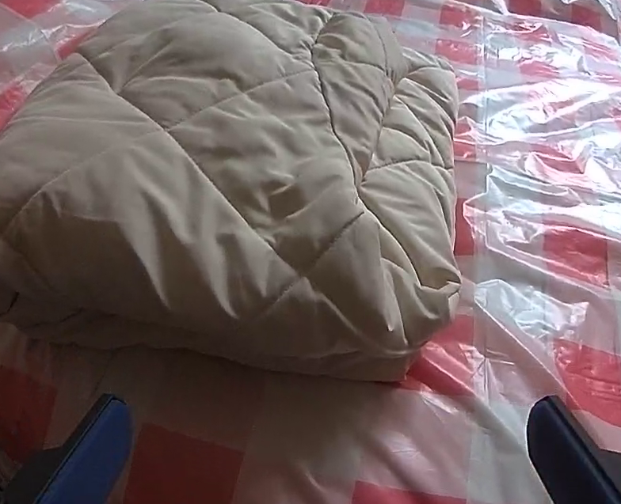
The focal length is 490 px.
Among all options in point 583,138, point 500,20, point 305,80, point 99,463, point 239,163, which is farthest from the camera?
point 500,20

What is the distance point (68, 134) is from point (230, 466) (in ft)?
0.574

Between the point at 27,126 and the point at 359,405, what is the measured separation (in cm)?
21.9

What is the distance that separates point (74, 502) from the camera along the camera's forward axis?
80mm

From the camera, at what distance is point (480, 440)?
22.4 cm

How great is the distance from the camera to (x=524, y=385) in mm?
246

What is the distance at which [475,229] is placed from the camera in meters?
0.332

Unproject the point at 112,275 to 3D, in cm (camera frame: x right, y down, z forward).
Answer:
(-7.8, 0.9, 18.1)

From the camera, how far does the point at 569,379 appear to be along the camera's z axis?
24.9 cm

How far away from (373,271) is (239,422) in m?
0.105

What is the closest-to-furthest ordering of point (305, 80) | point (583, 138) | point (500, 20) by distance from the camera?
point (305, 80) → point (583, 138) → point (500, 20)

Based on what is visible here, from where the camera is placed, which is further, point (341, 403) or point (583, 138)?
point (583, 138)

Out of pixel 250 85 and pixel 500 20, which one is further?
pixel 500 20

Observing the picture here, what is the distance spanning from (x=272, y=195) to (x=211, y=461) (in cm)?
13.1

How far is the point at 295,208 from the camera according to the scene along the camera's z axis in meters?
0.204

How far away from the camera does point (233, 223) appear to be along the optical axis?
0.644 feet

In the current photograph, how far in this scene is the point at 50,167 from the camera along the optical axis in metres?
0.188

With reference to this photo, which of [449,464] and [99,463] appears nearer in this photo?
[99,463]

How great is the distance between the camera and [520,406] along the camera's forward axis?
9.32 inches

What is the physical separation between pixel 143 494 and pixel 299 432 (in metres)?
0.086

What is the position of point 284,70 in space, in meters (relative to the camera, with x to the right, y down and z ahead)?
(-0.014, -0.098, 0.249)

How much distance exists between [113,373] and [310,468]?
11.7 centimetres

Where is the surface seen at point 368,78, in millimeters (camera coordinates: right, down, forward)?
(33, -100, 266)
